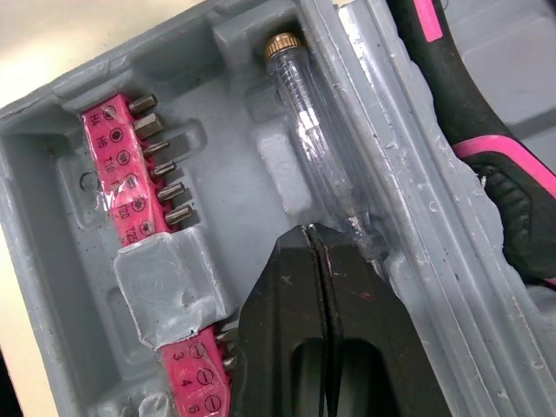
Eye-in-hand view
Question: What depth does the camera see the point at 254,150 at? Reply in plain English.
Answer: It's roughly 10.7 centimetres from the lens.

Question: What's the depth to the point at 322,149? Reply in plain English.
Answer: That's 9.8 centimetres.

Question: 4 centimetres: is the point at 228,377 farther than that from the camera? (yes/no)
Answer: Yes

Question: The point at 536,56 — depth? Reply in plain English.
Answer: Close to 9.2 centimetres.

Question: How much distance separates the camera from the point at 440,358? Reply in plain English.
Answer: I'd estimate 8.8 centimetres.

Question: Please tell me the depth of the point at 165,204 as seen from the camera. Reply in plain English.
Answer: 10.7 centimetres from the camera.

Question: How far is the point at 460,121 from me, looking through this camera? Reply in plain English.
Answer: Maybe 8.9 centimetres.

